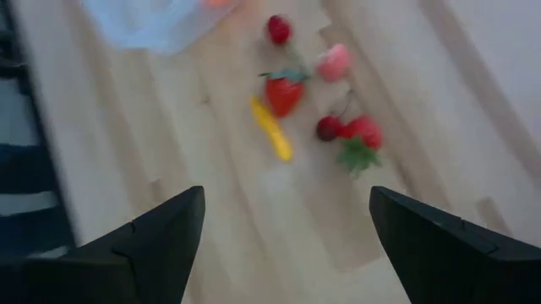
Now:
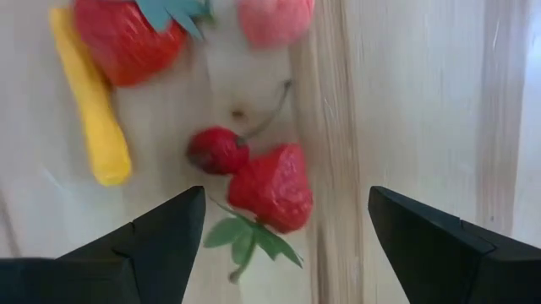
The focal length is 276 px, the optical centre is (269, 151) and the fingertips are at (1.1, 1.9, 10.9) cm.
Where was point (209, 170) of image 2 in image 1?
[328, 135]
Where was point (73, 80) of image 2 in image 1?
[261, 119]
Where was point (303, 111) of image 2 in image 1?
[362, 100]
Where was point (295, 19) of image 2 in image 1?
[342, 62]
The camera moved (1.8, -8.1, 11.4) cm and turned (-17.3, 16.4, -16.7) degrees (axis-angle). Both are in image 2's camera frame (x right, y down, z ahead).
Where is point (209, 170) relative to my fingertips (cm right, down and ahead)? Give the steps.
Match in image 1: (328, 135)
Lens distortion: small
Without the rotation = (328, 135) rotated by (17.3, -16.4, 16.7) degrees = (264, 56)
Disparity in y = 56 - 170 = -114 px
Pixels from centre = 56 - 151 = -95 px
Depth = (focal length · move down - pixels from centre · move ahead) / disparity = (276 · (-8.1) - (-95) · 11.4) / (-114) = (-2235.6 - (-1083)) / (-114) = -1152.6 / (-114) = 10.1 cm
Right of the camera = (x - centre x) · depth / focal length = (209 - 269) · 10.1 / 276 = -2.2 cm
Down from the camera = (y - centre y) · depth / focal length = (170 - 151) · 10.1 / 276 = 0.7 cm
From the fingertips = (right, down, depth) - fingertips = (-2.2, 0.7, 10.1) - (1.1, 1.9, 10.9) = (-3.3, -1.2, -0.8) cm
Between the fingers? maybe
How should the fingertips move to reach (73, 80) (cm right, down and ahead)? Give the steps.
Match in image 1: (261, 119)
Lens distortion: small
Without the rotation = (261, 119) rotated by (17.3, -16.4, 16.7) degrees = (200, 12)
Disparity in x = 200 - 73 = 127 px
Pixels from centre = 200 - 269 = -69 px
Depth = (focal length · move right - pixels from centre · move ahead) / disparity = (276 · 1.8 - (-69) · 11.4) / 127 = (496.8 - (-786.6)) / 127 = 1283.4 / 127 = 10.1 cm
Right of the camera = (x - centre x) · depth / focal length = (73 - 269) · 10.1 / 276 = -7.2 cm
Down from the camera = (y - centre y) · depth / focal length = (80 - 151) · 10.1 / 276 = -2.6 cm
From the fingertips = (right, down, depth) - fingertips = (-7.2, -2.6, 10.1) - (1.1, 1.9, 10.9) = (-8.3, -4.5, -0.8) cm
Between the fingers? no
